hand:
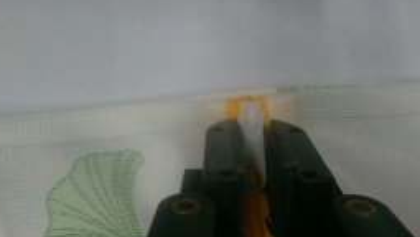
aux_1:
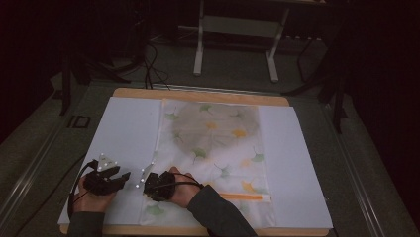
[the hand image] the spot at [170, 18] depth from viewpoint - 12.6 centimetres
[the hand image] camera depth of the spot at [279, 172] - 8.0 centimetres
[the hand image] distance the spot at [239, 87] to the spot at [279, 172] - 3.3 centimetres
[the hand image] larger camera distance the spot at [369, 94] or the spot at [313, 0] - the spot at [313, 0]
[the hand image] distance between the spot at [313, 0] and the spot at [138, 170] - 8.5 centimetres
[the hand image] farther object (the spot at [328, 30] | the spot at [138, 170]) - the spot at [328, 30]
